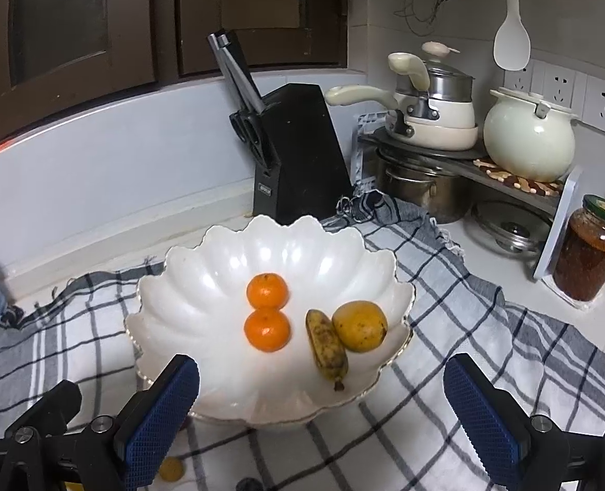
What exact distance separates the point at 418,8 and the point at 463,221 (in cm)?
45.2

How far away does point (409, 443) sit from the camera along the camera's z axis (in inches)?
8.82

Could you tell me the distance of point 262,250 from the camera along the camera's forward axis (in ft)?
1.35

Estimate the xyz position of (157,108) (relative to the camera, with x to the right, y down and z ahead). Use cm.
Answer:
(-23.0, -21.9, 43.4)

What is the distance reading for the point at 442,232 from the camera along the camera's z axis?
1.624 ft

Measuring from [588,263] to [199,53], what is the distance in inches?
27.92

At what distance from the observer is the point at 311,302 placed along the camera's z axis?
37.6 centimetres

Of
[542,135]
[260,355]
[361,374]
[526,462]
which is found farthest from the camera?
[542,135]

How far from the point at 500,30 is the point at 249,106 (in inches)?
16.72

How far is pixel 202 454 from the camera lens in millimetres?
223

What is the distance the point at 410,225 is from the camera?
0.50 m

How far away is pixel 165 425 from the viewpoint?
7.7 centimetres

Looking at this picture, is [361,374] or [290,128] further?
[290,128]

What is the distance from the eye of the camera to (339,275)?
0.39m

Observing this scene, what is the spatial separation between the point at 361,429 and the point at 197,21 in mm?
642

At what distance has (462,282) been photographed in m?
0.38

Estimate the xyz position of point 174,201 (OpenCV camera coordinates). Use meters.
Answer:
(-0.224, -0.079, 0.523)

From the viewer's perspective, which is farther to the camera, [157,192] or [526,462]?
[157,192]

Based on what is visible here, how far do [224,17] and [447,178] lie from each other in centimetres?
49.7

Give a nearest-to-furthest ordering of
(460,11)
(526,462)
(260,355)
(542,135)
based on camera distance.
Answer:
(526,462) → (260,355) → (542,135) → (460,11)

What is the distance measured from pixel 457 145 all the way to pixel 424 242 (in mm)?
178

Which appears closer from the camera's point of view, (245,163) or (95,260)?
(95,260)

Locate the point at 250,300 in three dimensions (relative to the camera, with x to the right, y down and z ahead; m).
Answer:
(-0.059, 0.062, 0.353)
